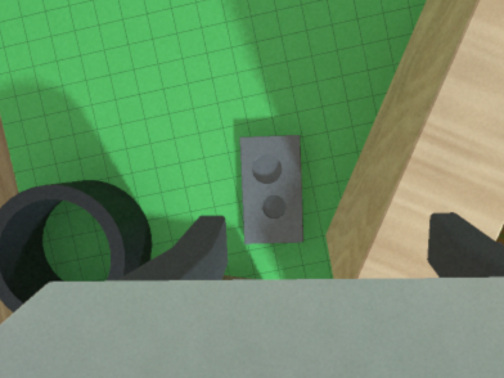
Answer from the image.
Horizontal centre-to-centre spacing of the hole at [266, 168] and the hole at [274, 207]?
about 2.8 centimeters

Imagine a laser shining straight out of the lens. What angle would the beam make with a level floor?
about 81 deg

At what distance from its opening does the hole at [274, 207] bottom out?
about 0.5 centimeters

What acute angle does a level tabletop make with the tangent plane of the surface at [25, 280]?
about 90 deg

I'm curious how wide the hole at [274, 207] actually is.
about 1.7 centimeters

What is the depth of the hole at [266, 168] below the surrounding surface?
about 0.4 centimeters

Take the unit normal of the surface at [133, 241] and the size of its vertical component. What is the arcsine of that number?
about 0 deg

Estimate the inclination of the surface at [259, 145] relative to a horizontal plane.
about 0 deg

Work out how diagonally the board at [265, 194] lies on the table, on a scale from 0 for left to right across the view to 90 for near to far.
about 87 deg

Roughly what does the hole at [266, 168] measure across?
about 2.2 centimeters

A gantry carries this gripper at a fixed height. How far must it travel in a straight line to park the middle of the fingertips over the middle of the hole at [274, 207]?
about 3.4 centimeters

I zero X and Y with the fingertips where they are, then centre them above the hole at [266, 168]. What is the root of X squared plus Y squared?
about 3.9 centimeters

